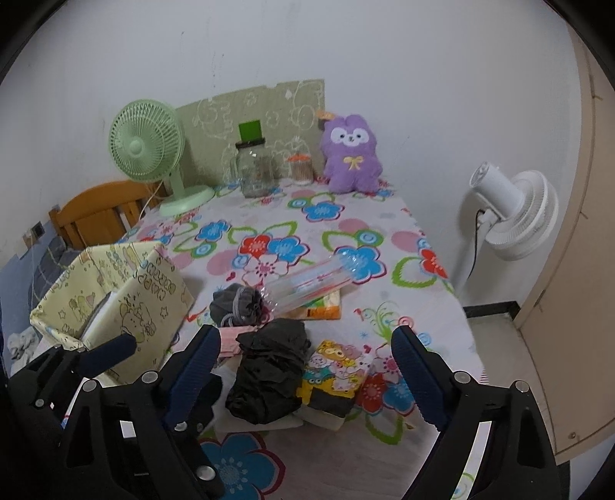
- Checking: how far is the spot at 366,205 from my camera right now? Answer in m. No need to be exact.
- 0.47 m
- Checking: how far is the spot at 230,402 from my camera right now? Answer in m. No need to be exact.
- 0.14 m
- Checking: how far is the spot at 484,154 from my camera right now? Answer in m. No need to be exact.
- 0.53 m
- Checking: how far is the spot at 325,197 from my camera right now? Answer in m. No need to be exact.
- 0.51 m
- Checking: how far is the spot at 203,347 from my camera right now? Answer in m. No need to be exact.
- 0.09 m
- Checking: how far is the spot at 229,164 from my camera right now? Answer in m. No need to be exact.
- 0.64 m
- Is the spot at 162,287 less than 0.6 m from the camera? Answer yes or no.
- yes
- Not the pixel distance, the real one: how far is the spot at 325,197 from the spot at 230,402? Answer in m. No need to be exact.
- 0.45 m
